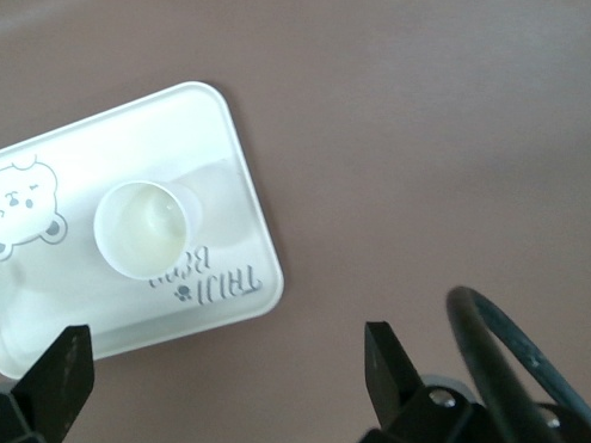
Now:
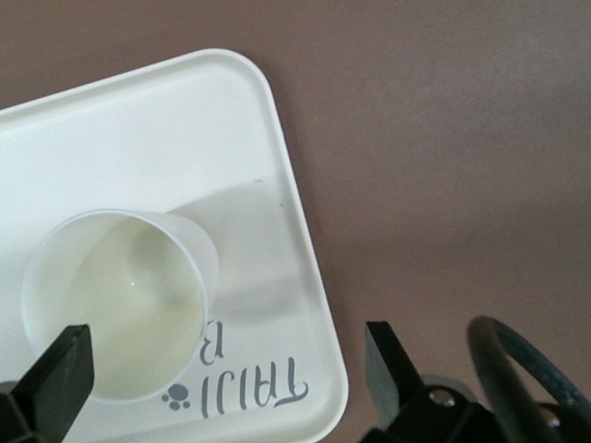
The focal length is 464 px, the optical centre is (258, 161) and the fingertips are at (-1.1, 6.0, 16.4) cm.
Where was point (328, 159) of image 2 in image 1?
[265, 143]
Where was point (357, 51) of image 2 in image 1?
[280, 77]
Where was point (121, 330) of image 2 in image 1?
[147, 250]
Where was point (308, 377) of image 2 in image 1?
[260, 277]
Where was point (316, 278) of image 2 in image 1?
[260, 217]
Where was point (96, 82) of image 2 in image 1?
[120, 106]
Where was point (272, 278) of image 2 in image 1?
[235, 218]
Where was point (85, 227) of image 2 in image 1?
[123, 192]
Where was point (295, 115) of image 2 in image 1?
[244, 118]
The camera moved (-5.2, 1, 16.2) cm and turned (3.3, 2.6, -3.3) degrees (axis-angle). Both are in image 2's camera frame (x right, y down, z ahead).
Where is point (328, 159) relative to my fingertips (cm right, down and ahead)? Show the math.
In image 1: (265, 143)
Lens distortion: small
Corrected for the turn = (265, 143) rotated by (-3.3, -2.6, 3.3) degrees = (244, 170)
Shift in x = 244 − 328 = -84 px
Pixels from centre = 244 − 258 = -14 px
Depth = (focal length × move right − pixels from centre × move ahead) / shift = (464 × (-5.2) − (-14) × 16.2) / (-84) = (-2412.8 − (-226.8)) / (-84) = -2186 / (-84) = 26.0 cm
Right of the camera = (x − centre x) × depth / focal length = (328 − 258) × 26.0 / 464 = 3.9 cm
Down from the camera = (y − centre y) × depth / focal length = (159 − 161) × 26.0 / 464 = -0.1 cm
From the fingertips = (right, down, depth) − fingertips = (3.9, -0.1, 26.0) − (-1.1, 6.0, 16.4) = (5.0, -6.1, 9.6) cm
Between the fingers? no
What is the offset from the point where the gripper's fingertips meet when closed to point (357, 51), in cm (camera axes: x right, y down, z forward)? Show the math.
In image 1: (280, 77)
Lens distortion: small
Corrected for the turn = (280, 77) rotated by (-3.3, -2.6, 3.3) degrees = (263, 105)
Shift in x = 263 − 357 = -94 px
Pixels from centre = 263 − 258 = 5 px
Depth = (focal length × move right − pixels from centre × move ahead) / shift = (464 × (-5.2) − 5 × 16.2) / (-94) = (-2412.8 − 81) / (-94) = -2493.8 / (-94) = 26.5 cm
Right of the camera = (x − centre x) × depth / focal length = (357 − 258) × 26.5 / 464 = 5.7 cm
Down from the camera = (y − centre y) × depth / focal length = (51 − 161) × 26.5 / 464 = -6.3 cm
From the fingertips = (right, down, depth) − fingertips = (5.7, -6.3, 26.5) − (-1.1, 6.0, 16.4) = (6.8, -12.3, 10.1) cm
Between the fingers? no
